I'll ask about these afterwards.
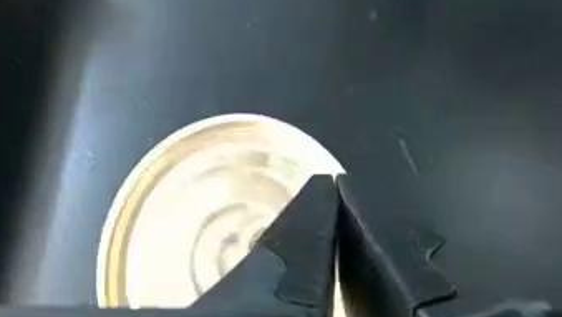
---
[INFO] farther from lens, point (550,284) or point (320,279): Point (550,284).
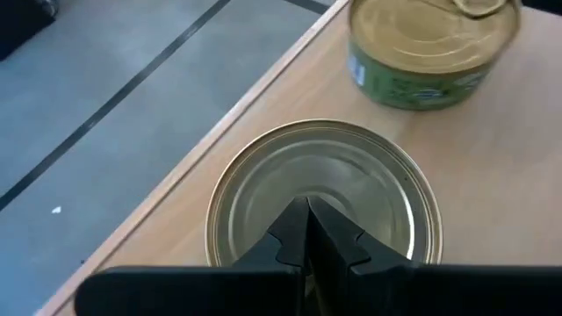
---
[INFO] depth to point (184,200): 16.6 cm.
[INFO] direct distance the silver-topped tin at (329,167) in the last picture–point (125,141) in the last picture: 149.4 cm.
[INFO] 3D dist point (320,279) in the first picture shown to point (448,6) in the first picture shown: 15.8 cm.
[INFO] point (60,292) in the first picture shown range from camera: 22.6 cm.
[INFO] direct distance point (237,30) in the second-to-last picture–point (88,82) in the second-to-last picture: 7.7 cm.
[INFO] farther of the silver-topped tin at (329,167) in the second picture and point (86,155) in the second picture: Point (86,155) in the second picture.
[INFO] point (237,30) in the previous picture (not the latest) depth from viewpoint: 22.5 cm.
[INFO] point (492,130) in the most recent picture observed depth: 14.8 cm.
